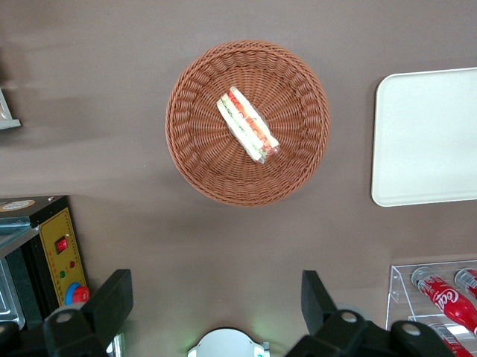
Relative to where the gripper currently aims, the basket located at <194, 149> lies 0.07 m left and 0.05 m up.
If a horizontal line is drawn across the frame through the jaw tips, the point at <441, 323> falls below it.
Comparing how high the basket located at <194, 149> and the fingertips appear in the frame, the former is higher.
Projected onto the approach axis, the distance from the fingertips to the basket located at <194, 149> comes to 0.42 m.
